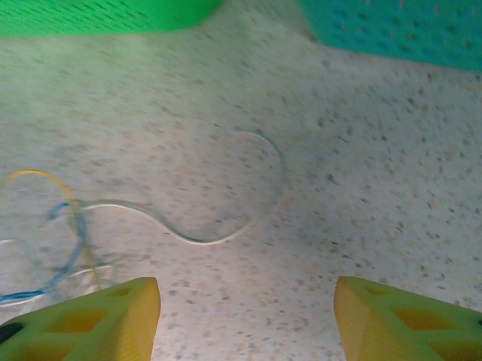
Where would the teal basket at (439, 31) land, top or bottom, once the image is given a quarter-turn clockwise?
bottom
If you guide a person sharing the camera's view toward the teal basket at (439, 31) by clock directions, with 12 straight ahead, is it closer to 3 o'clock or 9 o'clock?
3 o'clock
